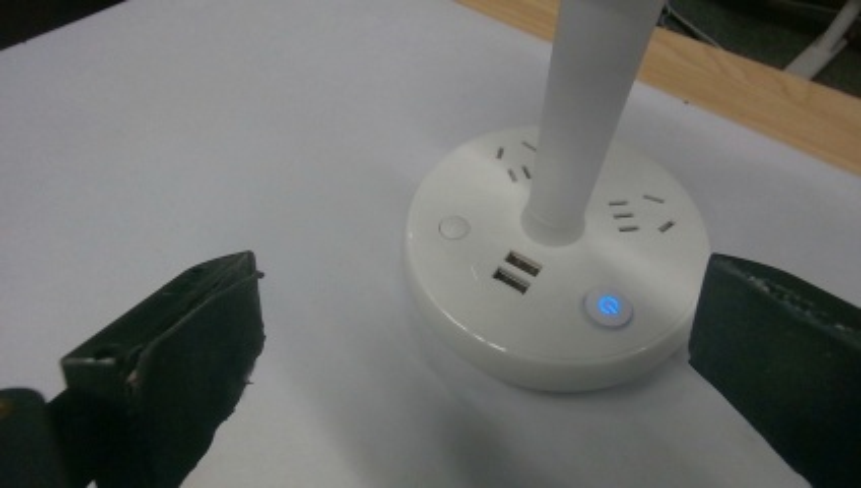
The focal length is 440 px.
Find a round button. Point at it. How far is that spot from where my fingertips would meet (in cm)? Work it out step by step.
Where the fingertips would meet: pixel (464, 269), depth ≈ 11.2 cm
Round button: pixel (608, 306), depth ≈ 14.9 cm
Ahead = object depth - fingertip depth = 14.9 - 11.2 = 3.7 cm
Right of the fingertips ≈ 5.1 cm
Down from the fingertips ≈ 1.5 cm
Total distance = sqrt(ahead^2 + right^2 + down^2) = sqrt(3.7^2 + 5.1^2 + 1.5^2) = 6.5 cm
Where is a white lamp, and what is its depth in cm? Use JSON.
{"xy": [557, 240], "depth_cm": 16.2}
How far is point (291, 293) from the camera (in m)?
0.194
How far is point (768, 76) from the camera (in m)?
0.295
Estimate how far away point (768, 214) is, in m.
0.204
